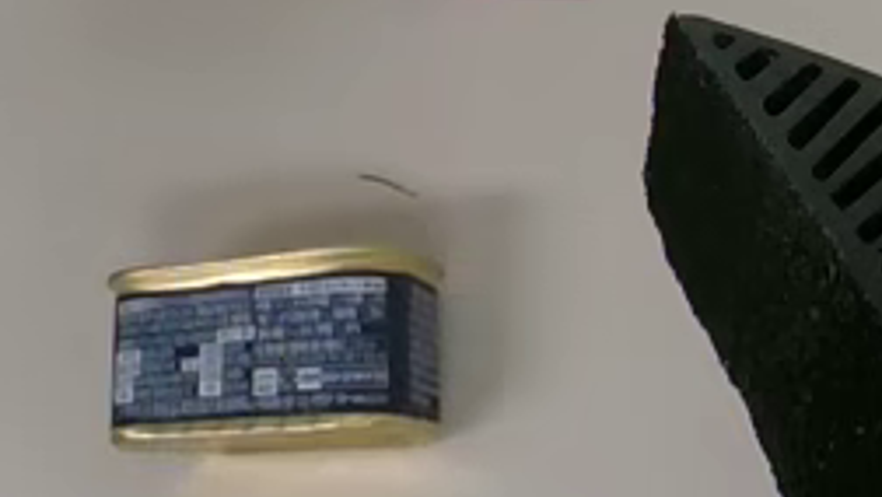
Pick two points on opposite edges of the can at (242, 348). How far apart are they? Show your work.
True size ≈ 9.7 cm
Endpoints: (113, 348), (439, 348)
Size in pixels = 439 - 113 = 326 px
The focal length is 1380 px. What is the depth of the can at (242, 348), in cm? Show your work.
Distance = focal length × true size / size in pixels = 1380 × 9.7 / 326 = 41.1 cm
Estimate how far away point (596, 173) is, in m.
0.42
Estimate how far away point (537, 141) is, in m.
0.43
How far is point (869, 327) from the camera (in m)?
0.08
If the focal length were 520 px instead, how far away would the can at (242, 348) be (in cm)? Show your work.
Distance = focal length × true size / size in pixels = 520 × 9.7 / 326 = 15.5 cm
